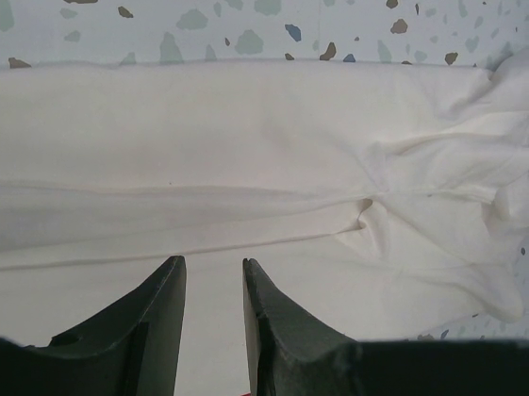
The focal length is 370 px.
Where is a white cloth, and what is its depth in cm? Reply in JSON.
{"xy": [371, 181], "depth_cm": 28.9}
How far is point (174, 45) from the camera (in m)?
0.226
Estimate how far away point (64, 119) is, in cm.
20.4
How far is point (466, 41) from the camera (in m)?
0.354
